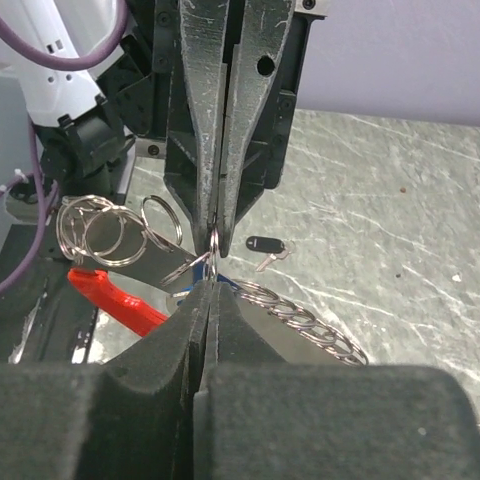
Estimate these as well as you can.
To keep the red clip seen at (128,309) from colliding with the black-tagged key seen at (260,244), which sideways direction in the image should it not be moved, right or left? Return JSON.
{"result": "right"}

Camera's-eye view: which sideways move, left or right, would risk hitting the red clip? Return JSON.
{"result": "left"}

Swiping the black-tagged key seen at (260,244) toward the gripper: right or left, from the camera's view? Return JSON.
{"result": "left"}

